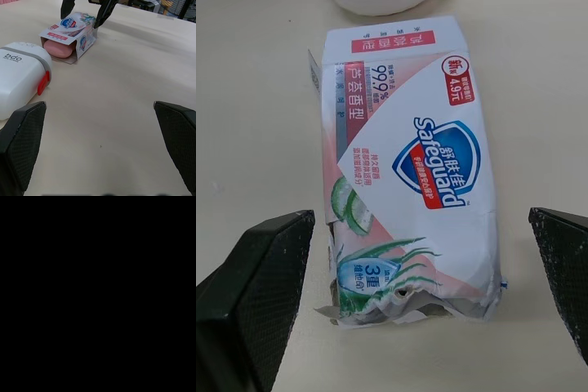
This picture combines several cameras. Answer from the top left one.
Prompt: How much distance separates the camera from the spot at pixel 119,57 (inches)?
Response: about 11.4 in

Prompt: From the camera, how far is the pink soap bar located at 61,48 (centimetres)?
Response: about 24.1 cm

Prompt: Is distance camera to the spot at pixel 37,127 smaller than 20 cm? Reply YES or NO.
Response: YES

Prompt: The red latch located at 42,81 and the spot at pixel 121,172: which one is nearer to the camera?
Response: the spot at pixel 121,172

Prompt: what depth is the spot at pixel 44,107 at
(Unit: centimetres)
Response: about 9.6 cm

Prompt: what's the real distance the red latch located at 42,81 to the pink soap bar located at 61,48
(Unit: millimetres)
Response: about 87 mm

